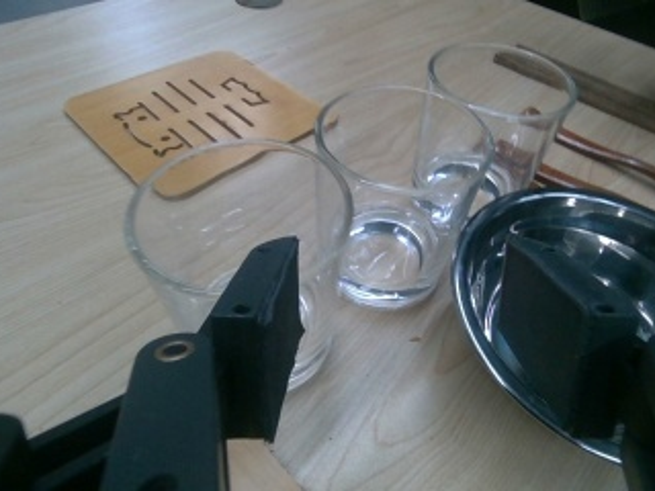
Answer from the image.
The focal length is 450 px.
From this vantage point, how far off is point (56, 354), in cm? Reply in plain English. The range from the camera to point (56, 354) is 20.4 cm.
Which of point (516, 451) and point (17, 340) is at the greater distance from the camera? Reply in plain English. Between point (516, 451) and point (17, 340), the object deeper in the scene is point (17, 340).
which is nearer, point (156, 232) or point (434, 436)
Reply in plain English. In this photo, of point (156, 232) and point (434, 436), the one closer to the camera is point (156, 232).
